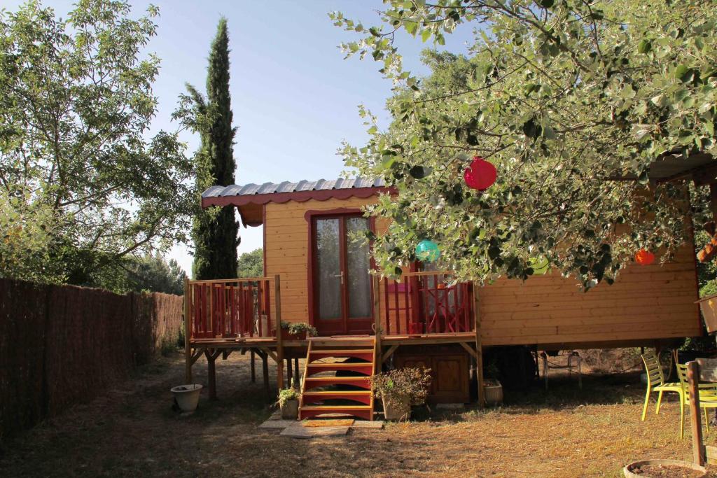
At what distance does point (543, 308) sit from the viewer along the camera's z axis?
26.7ft

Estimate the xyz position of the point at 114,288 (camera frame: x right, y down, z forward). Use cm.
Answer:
(-532, 108, 1270)

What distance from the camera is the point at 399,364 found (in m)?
8.13

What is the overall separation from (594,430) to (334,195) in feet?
15.5

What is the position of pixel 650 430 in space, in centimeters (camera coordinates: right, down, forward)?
(290, 191, 580)

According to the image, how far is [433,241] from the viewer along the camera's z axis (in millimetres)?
4250

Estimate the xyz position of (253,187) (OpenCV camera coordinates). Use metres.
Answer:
(-1.65, -0.81, 9.14)

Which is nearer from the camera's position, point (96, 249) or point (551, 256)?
point (551, 256)

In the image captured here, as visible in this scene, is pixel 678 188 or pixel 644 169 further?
pixel 678 188

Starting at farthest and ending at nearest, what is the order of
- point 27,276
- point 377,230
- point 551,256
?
point 377,230 → point 27,276 → point 551,256

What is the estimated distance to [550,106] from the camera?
3.84 metres

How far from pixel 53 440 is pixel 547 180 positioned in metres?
5.71

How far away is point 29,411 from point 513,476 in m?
5.16

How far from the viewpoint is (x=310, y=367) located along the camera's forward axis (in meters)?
7.60

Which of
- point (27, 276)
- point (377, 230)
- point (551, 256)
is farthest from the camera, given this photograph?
point (377, 230)

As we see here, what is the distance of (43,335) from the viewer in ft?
22.6

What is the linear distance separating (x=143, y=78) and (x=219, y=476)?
8745 millimetres

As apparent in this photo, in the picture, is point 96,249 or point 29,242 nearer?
point 29,242

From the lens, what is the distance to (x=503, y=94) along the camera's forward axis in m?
3.58

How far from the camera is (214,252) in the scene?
54.6 feet

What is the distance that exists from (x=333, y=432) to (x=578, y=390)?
3.85 meters

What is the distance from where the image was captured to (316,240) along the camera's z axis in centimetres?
889

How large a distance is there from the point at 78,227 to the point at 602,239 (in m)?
9.84
